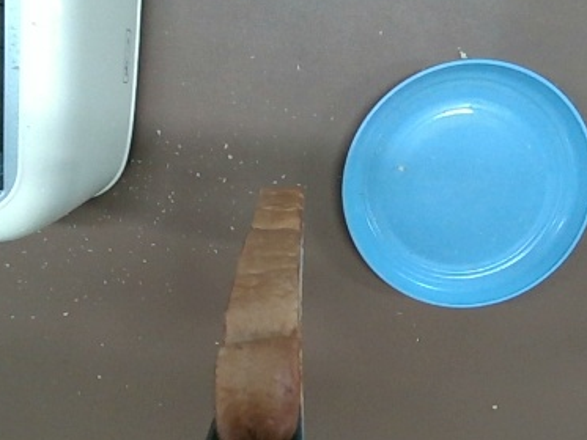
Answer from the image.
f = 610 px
please estimate depth for the bread slice at (266, 338)
(in cm) -> 13.9 centimeters
please estimate depth for the point at (95, 88)
(in cm) -> 36.1 centimeters
please estimate depth for the point at (134, 418)
(in cm) -> 55.3 centimeters
please estimate depth for the point at (554, 51)
(in cm) -> 47.1 centimeters
please estimate depth for the point at (446, 304)
(in cm) -> 50.4 centimeters
please estimate depth for the point at (395, 162)
(in cm) -> 48.6 centimeters
So how far away from us is the point at (145, 16) in this picture? (in cm) -> 46.0 centimeters
